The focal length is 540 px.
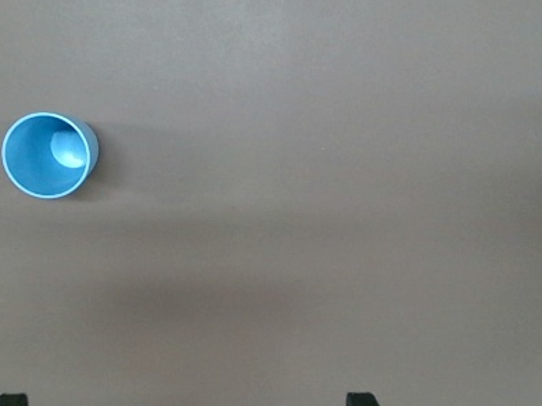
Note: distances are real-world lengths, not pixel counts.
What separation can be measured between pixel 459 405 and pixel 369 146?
353 mm

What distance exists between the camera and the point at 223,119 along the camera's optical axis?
22.99 inches

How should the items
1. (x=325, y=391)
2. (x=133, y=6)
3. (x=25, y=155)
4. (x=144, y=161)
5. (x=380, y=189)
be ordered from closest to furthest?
(x=25, y=155) → (x=133, y=6) → (x=144, y=161) → (x=380, y=189) → (x=325, y=391)

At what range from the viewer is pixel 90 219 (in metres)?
0.59

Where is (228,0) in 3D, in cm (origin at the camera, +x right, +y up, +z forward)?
(-4.6, 21.1, 55.8)

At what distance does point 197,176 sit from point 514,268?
392mm

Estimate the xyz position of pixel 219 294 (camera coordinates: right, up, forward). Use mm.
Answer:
(-61, -107, 627)

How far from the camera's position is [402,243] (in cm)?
64.0

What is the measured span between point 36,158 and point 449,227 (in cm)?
46.6

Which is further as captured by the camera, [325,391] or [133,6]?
[325,391]

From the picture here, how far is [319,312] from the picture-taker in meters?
0.65

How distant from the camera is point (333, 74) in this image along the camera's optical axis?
0.59 metres

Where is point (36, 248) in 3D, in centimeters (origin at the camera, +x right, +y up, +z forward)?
(-26.7, -5.2, 58.9)

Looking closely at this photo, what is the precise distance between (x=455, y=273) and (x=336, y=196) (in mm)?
175

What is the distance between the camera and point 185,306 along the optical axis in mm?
625

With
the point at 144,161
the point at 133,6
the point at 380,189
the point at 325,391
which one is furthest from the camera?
the point at 325,391

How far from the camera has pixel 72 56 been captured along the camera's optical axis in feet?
1.80

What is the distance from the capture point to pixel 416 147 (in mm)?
617

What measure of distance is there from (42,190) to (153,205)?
13.2 cm

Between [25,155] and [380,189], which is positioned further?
[380,189]

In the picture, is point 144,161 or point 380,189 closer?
point 144,161

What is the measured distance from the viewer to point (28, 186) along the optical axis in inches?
19.11

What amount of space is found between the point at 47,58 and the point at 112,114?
8.8 centimetres
